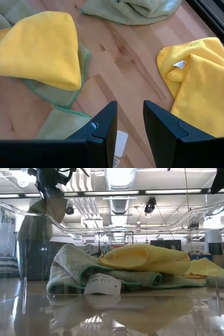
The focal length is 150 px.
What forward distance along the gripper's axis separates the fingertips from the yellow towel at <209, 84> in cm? 21.1
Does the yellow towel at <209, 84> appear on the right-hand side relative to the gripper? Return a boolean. True
